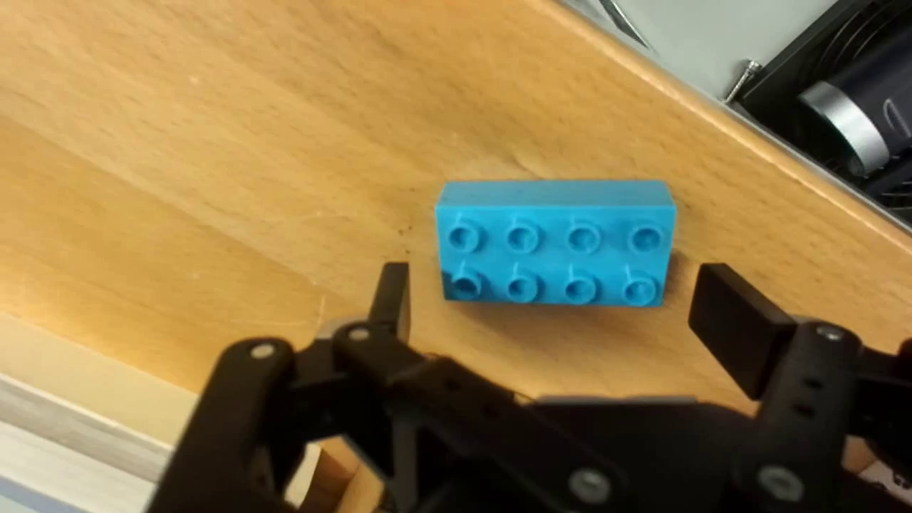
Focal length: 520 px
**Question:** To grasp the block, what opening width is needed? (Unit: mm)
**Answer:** approx. 39 millimeters

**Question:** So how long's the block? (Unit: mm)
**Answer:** approx. 68 millimeters

